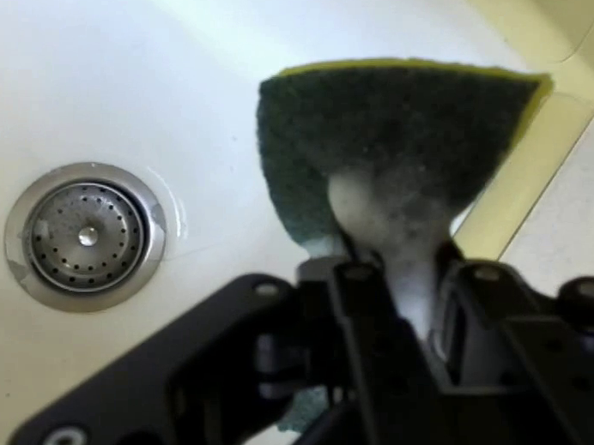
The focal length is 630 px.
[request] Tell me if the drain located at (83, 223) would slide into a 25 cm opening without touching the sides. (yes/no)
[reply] yes
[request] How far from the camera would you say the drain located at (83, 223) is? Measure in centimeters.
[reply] 45.5 cm
